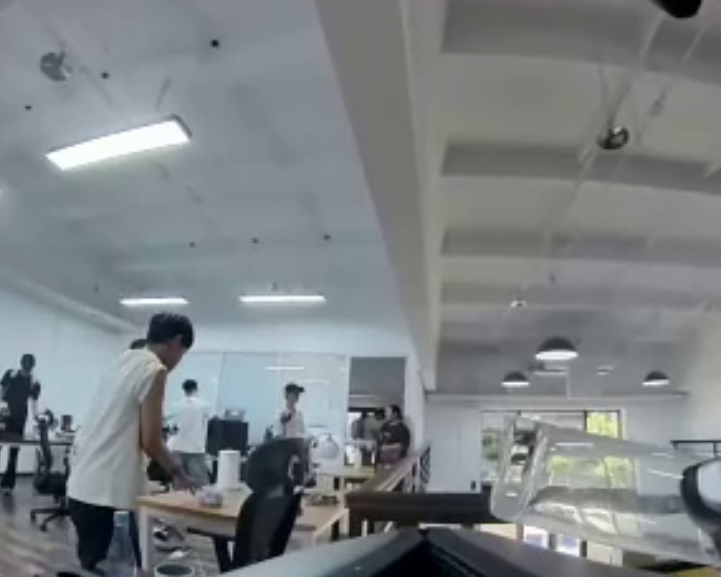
(1) Work out how far the point at (560, 317) is from the camera's viewpoint. (Unit: centimeters) Roughly is fine. Don't use digits.
Solution: Five hundred sixty-six centimetres.
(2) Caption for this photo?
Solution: People in a bright, open office
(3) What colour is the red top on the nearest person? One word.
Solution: White
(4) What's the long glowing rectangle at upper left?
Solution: A ceiling light
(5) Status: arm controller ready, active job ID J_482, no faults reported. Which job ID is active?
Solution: The active job ID is J_482.
